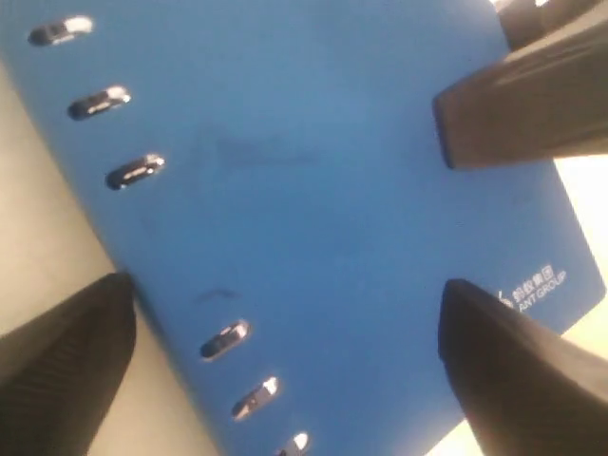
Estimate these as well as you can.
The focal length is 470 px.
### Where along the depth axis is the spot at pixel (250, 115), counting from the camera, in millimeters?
134 millimeters

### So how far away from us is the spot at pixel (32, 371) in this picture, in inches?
2.9 inches

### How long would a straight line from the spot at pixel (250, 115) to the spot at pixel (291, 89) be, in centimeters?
1.7 centimeters

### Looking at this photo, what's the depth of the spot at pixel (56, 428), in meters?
0.083 meters

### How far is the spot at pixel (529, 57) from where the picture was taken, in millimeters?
144 millimeters

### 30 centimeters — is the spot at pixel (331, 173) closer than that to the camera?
yes

